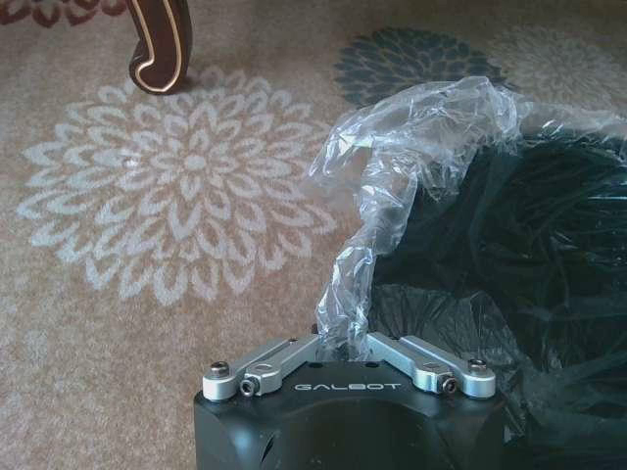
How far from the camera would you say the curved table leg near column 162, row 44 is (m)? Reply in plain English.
The curved table leg near column 162, row 44 has a depth from the camera of 0.55 meters.
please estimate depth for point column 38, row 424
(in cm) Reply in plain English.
Measured from the camera, point column 38, row 424 is 38 centimeters away.
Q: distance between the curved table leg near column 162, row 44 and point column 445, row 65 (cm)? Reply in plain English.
In the real scene, the curved table leg near column 162, row 44 and point column 445, row 65 are separated by 54 centimeters, point to point.
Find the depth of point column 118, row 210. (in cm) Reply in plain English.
Along the camera's viewing axis, point column 118, row 210 is 51 centimeters out.
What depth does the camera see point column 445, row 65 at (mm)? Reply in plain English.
Point column 445, row 65 has a depth from the camera of 781 millimeters.
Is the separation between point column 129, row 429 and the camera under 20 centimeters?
No
